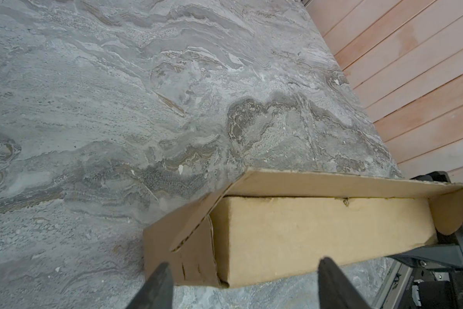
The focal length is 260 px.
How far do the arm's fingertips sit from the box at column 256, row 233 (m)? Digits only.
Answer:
0.074
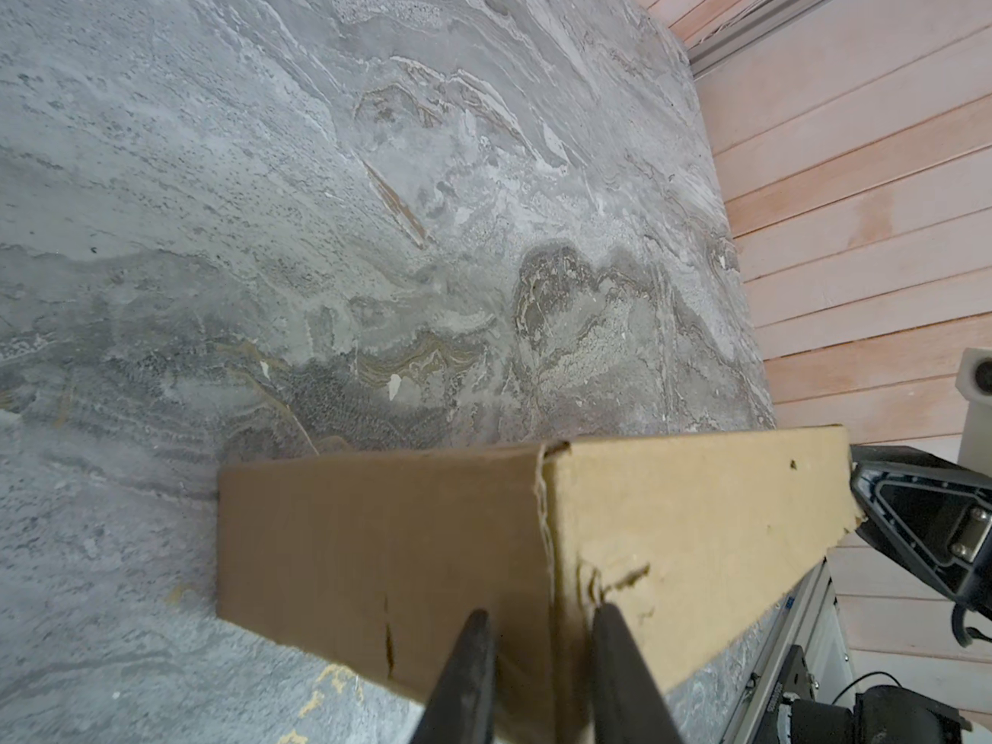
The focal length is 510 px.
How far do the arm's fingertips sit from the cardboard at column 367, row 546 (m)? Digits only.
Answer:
0.057
